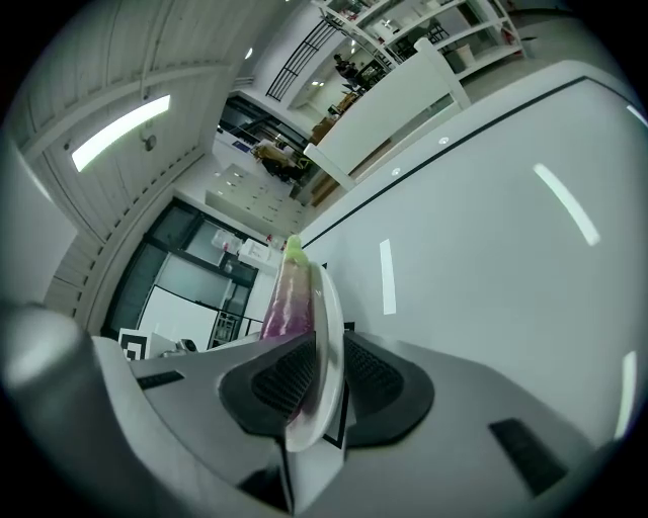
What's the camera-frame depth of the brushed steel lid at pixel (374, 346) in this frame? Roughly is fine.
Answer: not in this picture
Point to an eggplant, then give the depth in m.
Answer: (287, 294), 0.1 metres
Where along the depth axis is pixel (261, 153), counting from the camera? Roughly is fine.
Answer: about 2.8 metres
